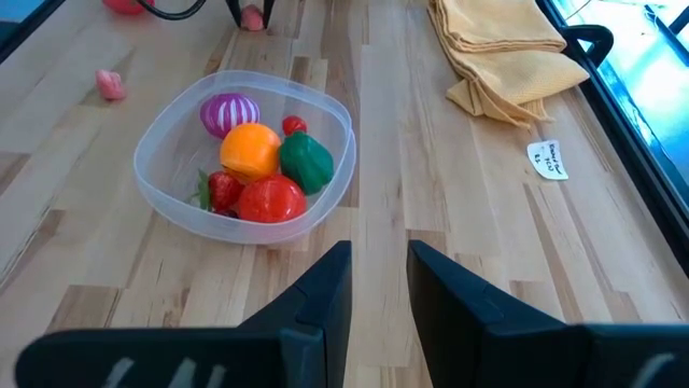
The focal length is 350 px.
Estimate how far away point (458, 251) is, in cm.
31.9
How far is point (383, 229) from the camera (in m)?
0.322
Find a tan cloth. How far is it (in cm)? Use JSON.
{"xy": [501, 41], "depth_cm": 51.0}
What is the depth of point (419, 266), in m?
0.089
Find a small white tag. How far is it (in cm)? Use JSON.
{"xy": [544, 150], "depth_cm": 40.9}
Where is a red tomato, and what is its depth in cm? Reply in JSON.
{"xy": [293, 123], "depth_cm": 34.9}
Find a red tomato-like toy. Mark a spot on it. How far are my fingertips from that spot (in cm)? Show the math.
Where the fingertips would meet: at (383, 256), depth ~ 10.9 cm
Red tomato-like toy: at (273, 198), depth ~ 27.7 cm
Forward = object depth - fingertip depth = 27.7 - 10.9 = 16.8 cm
Right of the fingertips ~ -7.0 cm
Down from the fingertips ~ -1.7 cm
Straight-line distance = sqrt(forward**2 + right**2 + down**2) = sqrt(16.8**2 + (-7.0)**2 + (-1.7)**2) = 18.3 cm
